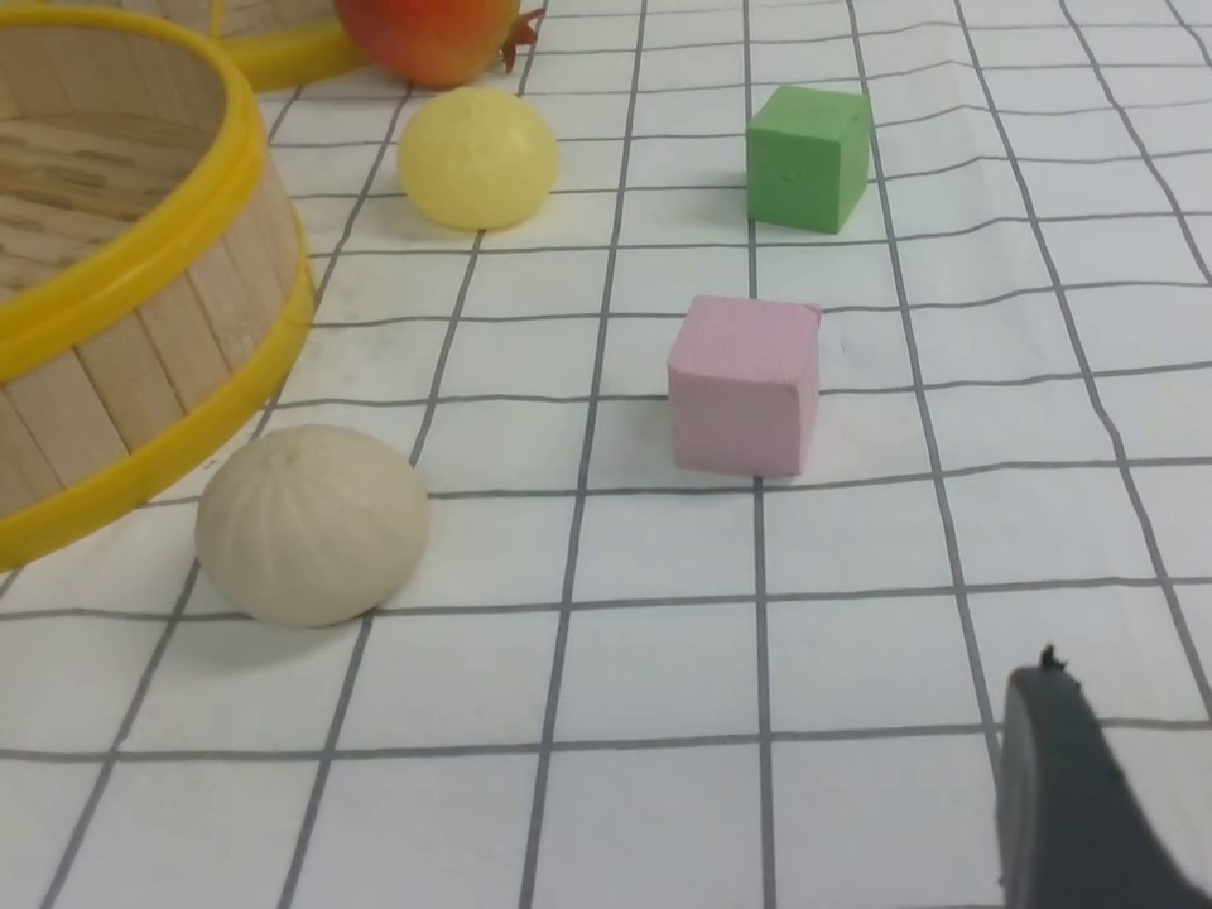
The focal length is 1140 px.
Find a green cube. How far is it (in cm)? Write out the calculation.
Position in the image: (812, 124)
Endpoints: (799, 227), (813, 88)
Size in the image = sqrt((813 - 799)^2 + (227 - 88)^2) = 140 px
Actual size: about 4.7 cm
Depth = focal length * actual size / size in the image = 1140 * 4.7 / 140 = 38.3 cm
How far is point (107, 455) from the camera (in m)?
0.298
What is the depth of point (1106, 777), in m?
0.089
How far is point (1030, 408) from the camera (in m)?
0.320
